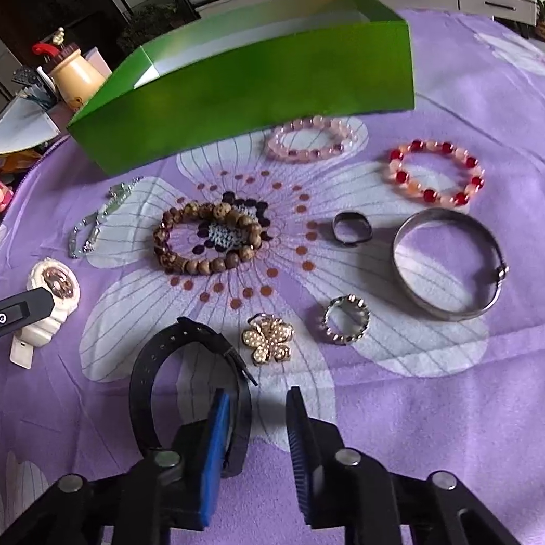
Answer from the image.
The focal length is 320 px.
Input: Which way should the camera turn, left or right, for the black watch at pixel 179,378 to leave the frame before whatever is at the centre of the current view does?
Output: Right.
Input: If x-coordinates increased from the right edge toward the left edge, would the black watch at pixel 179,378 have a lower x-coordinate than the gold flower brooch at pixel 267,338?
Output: No.
